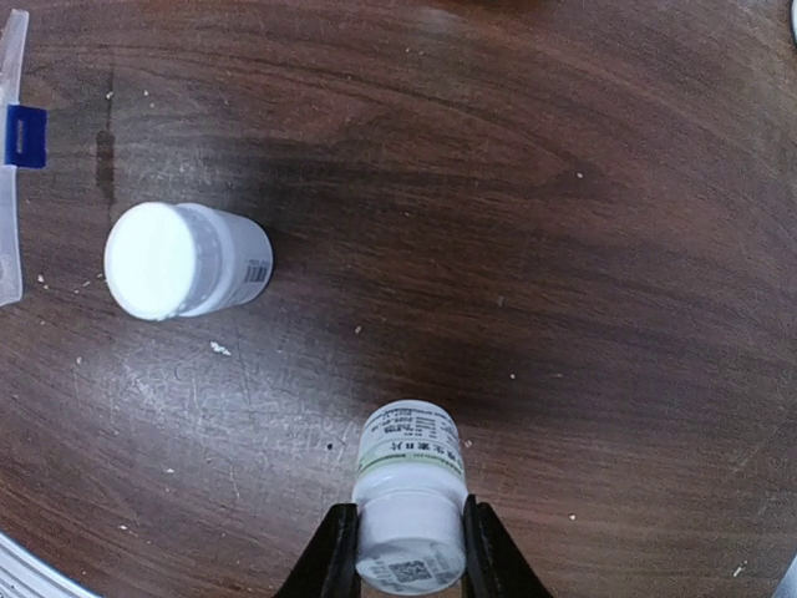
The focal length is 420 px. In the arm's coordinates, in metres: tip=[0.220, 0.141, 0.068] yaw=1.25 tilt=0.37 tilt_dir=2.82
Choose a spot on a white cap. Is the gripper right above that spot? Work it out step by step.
White cap: at (411, 551)
Spot straight below the gripper: (411, 522)
Error right in the image ≈ 0.000 m
Error up in the image ≈ 0.003 m
Image right, in the arm's axes = (cos(yaw), sin(yaw)) = (cos(1.25), sin(1.25)) = (0.315, 0.949)
Image up, in the arm's axes = (-sin(yaw), cos(yaw)) = (-0.949, 0.315)
Move = error right × image right + error up × image up = 0.000 × (0.315, 0.949) + 0.003 × (-0.949, 0.315) = (-0.003, 0.001) m
Goal = tip + move = (0.220, 0.141) + (-0.003, 0.001) = (0.217, 0.142) m
Distance to move = √((-0.003)² + 0.001²) = 0.003 m
Lined up (within 0.02 m)? 0.003 < 0.02, so yes
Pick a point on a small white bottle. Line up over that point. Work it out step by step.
Small white bottle: at (411, 491)
Spot straight below the gripper: (411, 522)
Error right in the image ≈ 0.000 m
Error up in the image ≈ 0.012 m
Image right, in the arm's axes = (cos(yaw), sin(yaw)) = (cos(1.25), sin(1.25)) = (0.315, 0.949)
Image up, in the arm's axes = (-sin(yaw), cos(yaw)) = (-0.949, 0.315)
Move = error right × image right + error up × image up = 0.000 × (0.315, 0.949) + 0.012 × (-0.949, 0.315) = (-0.011, 0.004) m
Goal = tip + move = (0.220, 0.141) + (-0.011, 0.004) = (0.209, 0.145) m
Distance to move = √((-0.011)² + 0.004²) = 0.012 m
Lined up before the move (within 0.02 m)? 0.012 < 0.02, so yes
